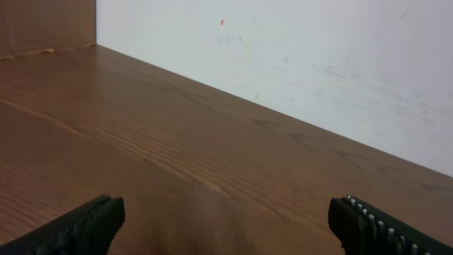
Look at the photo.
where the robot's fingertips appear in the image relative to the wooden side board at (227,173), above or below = below
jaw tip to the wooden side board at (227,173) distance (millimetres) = 272
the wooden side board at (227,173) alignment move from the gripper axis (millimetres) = left by 1, then down by 153
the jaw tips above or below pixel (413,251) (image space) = above
